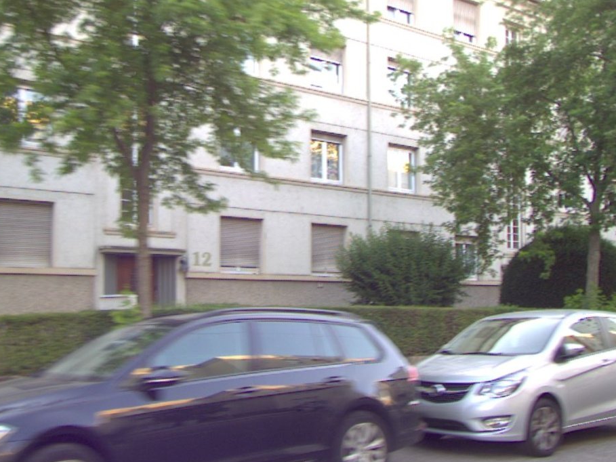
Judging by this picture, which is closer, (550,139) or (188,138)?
(188,138)

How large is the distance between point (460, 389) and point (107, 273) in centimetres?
1302

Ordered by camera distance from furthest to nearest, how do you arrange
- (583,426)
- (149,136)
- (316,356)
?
(149,136)
(583,426)
(316,356)

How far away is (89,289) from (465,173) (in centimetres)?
1009

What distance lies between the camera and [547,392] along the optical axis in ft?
24.4

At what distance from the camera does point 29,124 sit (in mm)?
8648

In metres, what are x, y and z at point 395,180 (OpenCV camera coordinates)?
(3.10, -1.74, 25.67)

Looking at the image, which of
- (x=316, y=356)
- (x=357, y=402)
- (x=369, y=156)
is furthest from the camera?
(x=369, y=156)

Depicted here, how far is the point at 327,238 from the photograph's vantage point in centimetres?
2333

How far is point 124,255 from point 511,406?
551 inches

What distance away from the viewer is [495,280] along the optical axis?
79.5 ft

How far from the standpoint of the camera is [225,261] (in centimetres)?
2064

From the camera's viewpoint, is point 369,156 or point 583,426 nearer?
point 583,426

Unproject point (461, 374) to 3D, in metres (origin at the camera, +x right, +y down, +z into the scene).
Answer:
(1.57, 1.45, 7.18)

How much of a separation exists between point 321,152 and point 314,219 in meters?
2.25

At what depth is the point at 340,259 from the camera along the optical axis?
18987mm

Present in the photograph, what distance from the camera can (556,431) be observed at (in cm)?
814

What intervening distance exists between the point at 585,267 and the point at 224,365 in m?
14.4

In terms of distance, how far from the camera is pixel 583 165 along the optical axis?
1888cm

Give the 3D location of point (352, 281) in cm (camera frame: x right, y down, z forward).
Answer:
(120, 141, 1948)

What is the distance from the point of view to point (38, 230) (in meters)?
16.8

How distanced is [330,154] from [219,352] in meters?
19.3

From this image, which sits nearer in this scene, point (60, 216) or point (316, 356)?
point (316, 356)
